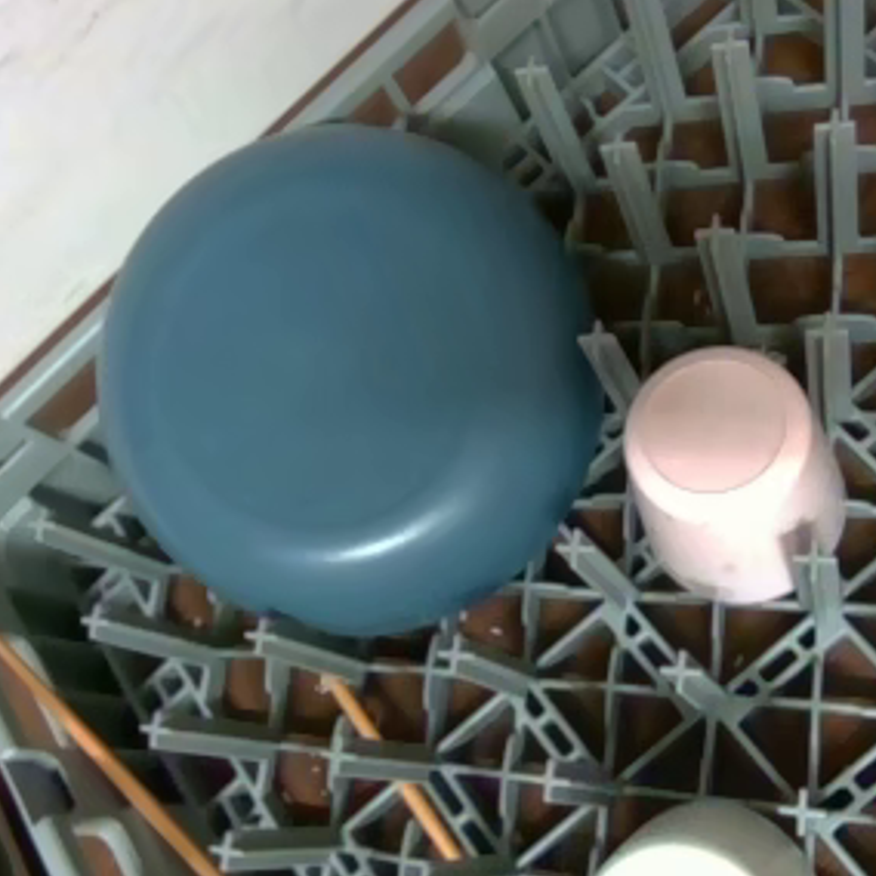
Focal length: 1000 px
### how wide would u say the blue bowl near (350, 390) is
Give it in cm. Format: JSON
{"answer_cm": 18.4}

